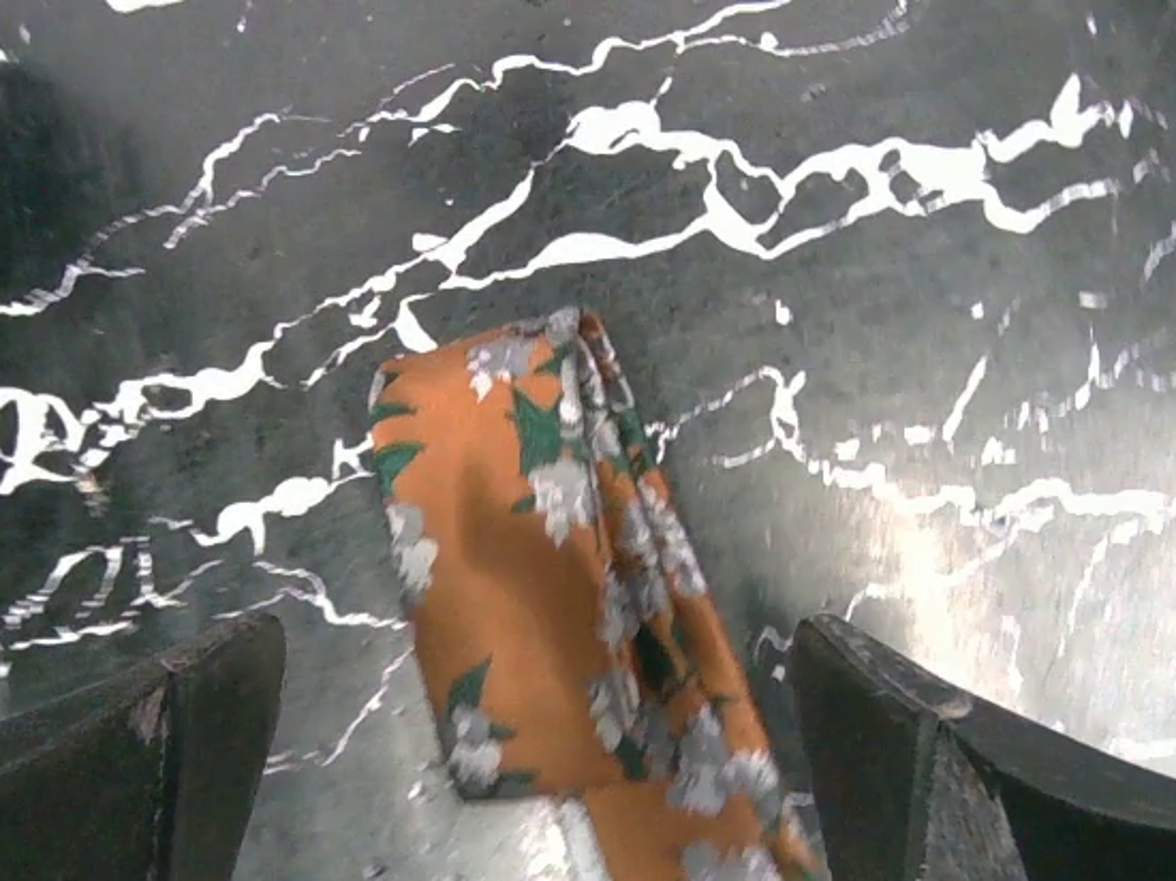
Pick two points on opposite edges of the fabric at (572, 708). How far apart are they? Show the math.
True span ≈ 6.2 cm
Opposite edges: (448, 760), (731, 644)
Span in the image = √((731 − 448)² + (760 − 644)²) = 306 px
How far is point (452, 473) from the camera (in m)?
0.162
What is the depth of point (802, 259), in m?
0.198
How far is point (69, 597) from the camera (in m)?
0.228
